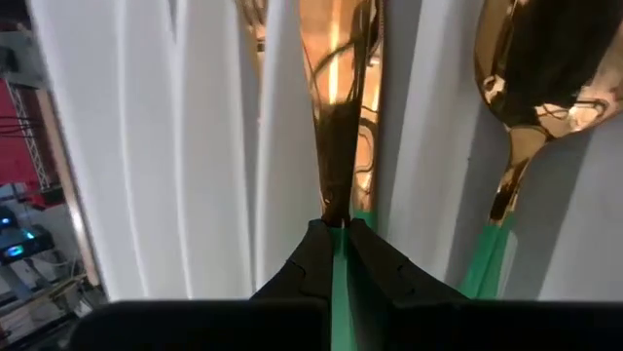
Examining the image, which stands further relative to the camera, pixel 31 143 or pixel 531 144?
pixel 31 143

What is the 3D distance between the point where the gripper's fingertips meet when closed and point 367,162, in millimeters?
38

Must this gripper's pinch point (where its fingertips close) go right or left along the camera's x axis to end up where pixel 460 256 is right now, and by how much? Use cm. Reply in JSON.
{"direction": "right", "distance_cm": 4.8}

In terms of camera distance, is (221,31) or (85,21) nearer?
(221,31)

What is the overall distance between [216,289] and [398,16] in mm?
184

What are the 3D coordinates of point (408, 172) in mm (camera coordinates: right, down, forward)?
(37, -3, 124)

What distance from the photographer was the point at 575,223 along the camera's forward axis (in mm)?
97

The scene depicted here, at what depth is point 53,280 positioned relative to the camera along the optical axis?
3895 millimetres

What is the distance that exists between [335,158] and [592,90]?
0.232 ft

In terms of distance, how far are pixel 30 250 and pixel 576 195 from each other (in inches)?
219.70

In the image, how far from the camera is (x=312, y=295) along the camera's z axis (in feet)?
0.19

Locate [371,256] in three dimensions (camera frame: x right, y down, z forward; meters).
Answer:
(0.014, 0.019, 0.076)

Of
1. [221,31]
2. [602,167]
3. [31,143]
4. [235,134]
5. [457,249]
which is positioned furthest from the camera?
[31,143]

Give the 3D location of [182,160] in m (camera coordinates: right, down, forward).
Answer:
(-0.070, -0.010, 0.168)

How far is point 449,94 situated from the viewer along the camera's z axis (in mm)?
102

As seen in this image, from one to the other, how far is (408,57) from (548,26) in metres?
0.04

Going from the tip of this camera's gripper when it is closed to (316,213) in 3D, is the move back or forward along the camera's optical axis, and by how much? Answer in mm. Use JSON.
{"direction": "forward", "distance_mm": 48}

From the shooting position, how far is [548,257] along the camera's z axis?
107mm

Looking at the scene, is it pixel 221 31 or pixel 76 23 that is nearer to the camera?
pixel 221 31

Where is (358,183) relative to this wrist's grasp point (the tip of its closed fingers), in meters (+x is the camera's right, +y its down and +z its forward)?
(0.009, -0.017, 0.028)

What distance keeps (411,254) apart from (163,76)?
186 mm

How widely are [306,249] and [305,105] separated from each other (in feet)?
0.24

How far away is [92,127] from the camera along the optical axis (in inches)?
8.74

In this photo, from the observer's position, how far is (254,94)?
164 millimetres

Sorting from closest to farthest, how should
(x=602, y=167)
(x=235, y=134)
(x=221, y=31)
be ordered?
1. (x=602, y=167)
2. (x=221, y=31)
3. (x=235, y=134)

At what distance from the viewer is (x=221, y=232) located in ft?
0.65

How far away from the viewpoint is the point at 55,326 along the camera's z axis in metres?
3.57
